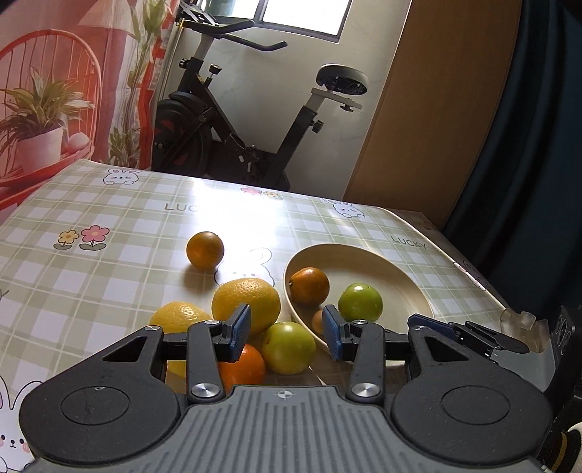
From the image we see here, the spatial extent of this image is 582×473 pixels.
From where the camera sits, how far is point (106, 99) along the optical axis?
58.0 centimetres

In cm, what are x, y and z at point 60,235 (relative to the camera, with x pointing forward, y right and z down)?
(27.0, -29.8, -1.3)

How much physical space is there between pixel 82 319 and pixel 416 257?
1.712ft

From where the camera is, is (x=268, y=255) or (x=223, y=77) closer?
(x=268, y=255)

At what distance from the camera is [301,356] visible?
20.8 centimetres

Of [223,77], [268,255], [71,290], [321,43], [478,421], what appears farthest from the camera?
[223,77]

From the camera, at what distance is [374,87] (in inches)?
43.04

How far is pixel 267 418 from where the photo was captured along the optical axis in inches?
2.02

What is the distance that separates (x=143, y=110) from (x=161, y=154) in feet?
0.953

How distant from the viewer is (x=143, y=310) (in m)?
0.236

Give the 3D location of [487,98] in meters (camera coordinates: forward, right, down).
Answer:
(0.492, 0.541, -0.393)

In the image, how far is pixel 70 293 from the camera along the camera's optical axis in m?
0.216

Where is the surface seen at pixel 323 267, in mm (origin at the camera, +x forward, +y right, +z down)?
(360, 52, 29)

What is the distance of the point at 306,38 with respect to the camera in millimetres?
1025

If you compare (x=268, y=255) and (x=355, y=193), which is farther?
(x=355, y=193)

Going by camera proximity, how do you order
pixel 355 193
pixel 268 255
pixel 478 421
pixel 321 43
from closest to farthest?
pixel 478 421
pixel 268 255
pixel 355 193
pixel 321 43

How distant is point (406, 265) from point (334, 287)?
0.178 m

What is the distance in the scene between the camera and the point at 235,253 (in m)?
0.350

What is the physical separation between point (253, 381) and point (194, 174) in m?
1.199

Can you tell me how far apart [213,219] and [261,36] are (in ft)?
3.964

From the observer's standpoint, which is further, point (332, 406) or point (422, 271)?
point (422, 271)

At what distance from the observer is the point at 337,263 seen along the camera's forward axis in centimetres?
37.2

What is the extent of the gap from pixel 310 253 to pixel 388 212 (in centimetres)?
37.0
